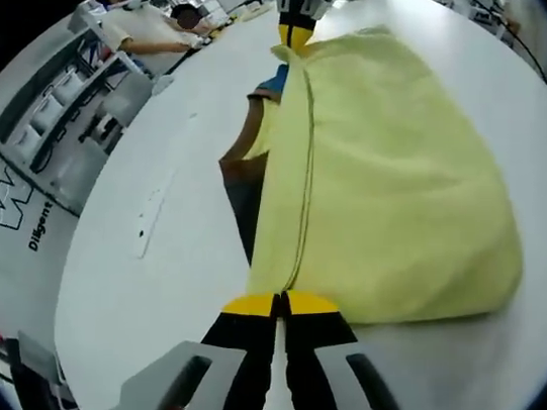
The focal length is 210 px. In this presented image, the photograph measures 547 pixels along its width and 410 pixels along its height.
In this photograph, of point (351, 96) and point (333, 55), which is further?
point (333, 55)

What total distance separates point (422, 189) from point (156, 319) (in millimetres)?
245

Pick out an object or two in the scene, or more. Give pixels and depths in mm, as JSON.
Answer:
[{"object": "white table", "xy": [174, 259], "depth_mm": 192}]

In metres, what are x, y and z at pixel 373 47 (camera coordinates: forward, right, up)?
(0.196, 0.129, 0.197)

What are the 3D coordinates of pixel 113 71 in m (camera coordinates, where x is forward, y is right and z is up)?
(1.787, -2.074, 1.717)

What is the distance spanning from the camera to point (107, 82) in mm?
1778

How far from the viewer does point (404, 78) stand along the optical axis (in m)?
0.156

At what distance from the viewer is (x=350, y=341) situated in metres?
0.064

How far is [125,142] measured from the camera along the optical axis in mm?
578

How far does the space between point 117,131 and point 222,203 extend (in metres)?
2.016

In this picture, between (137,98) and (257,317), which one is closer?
(257,317)

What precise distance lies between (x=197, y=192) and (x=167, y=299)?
11.7 centimetres

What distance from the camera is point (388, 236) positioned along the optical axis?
4.24 inches

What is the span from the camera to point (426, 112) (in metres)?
0.131

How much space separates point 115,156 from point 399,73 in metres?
0.792

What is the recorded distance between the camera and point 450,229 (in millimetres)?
87

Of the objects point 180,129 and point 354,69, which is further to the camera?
point 180,129

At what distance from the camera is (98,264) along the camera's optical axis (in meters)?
0.285
